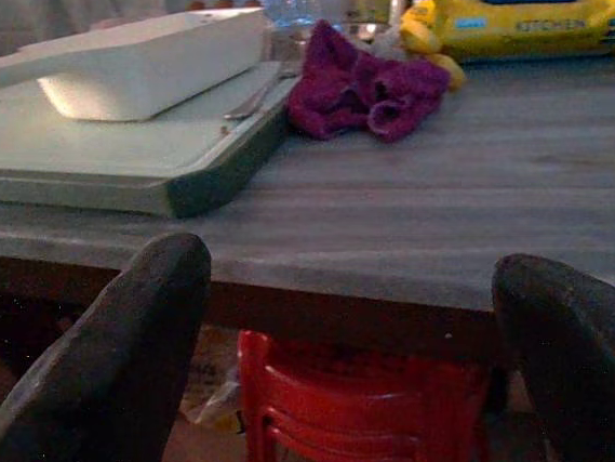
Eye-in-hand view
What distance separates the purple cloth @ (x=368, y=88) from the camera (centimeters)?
about 33.4 centimeters

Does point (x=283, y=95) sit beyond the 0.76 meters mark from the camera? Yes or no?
no

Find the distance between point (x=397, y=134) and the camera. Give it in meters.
about 0.297 meters

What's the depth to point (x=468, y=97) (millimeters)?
about 363 millimeters

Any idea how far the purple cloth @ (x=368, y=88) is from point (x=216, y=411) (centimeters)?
about 83.6 centimeters

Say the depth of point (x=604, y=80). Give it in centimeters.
about 37.0 centimeters

